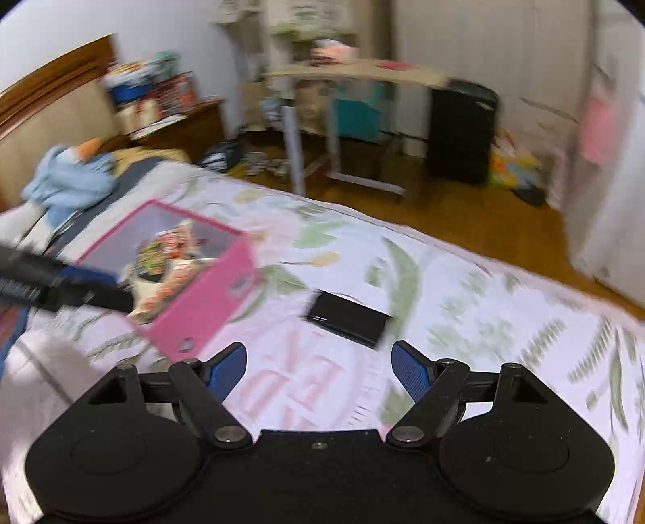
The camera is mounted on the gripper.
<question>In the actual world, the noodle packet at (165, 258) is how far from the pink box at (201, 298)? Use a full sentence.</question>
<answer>From the noodle packet to the pink box it is 3.6 in.</answer>
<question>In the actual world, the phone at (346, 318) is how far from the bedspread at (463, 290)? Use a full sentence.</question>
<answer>From the phone to the bedspread it is 7.8 in.</answer>
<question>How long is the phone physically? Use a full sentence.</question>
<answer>In the real world, the longest dimension of the phone is about 4.5 in.</answer>
